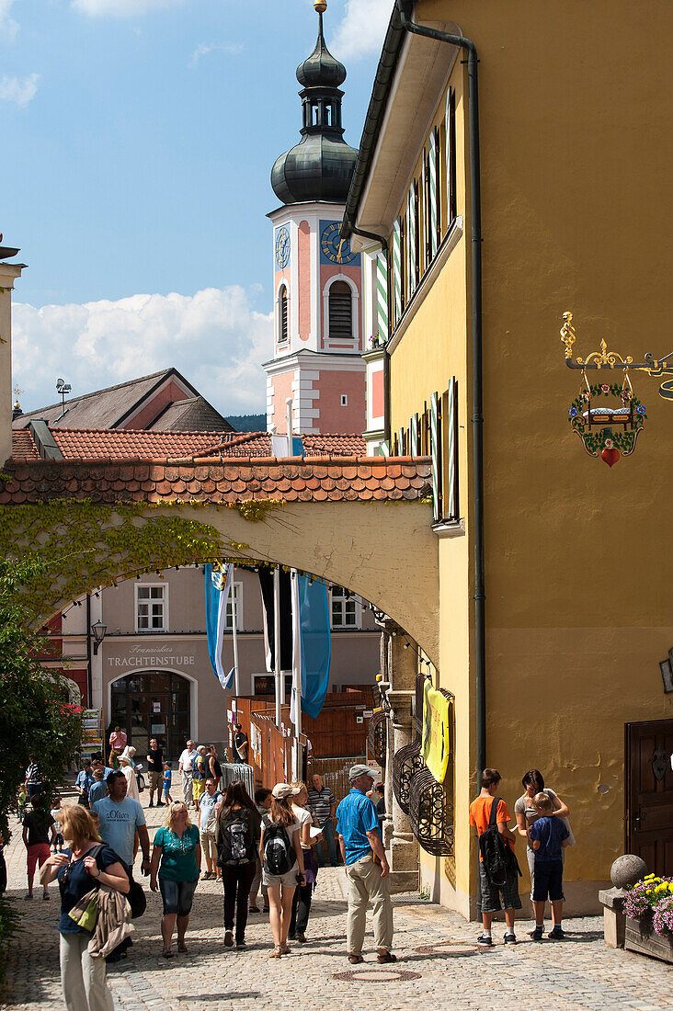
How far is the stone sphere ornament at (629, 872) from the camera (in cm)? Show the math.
Edge pixels: (610, 872), (648, 872)
Actual span ≈ 31.9 cm
Apparent span = 648 − 610 = 38 px
Focal length ≈ 1310 px
Distance from the camera = focal length × actual span / apparent span = 1310 × 31.9 / 38 = 1099.7 cm
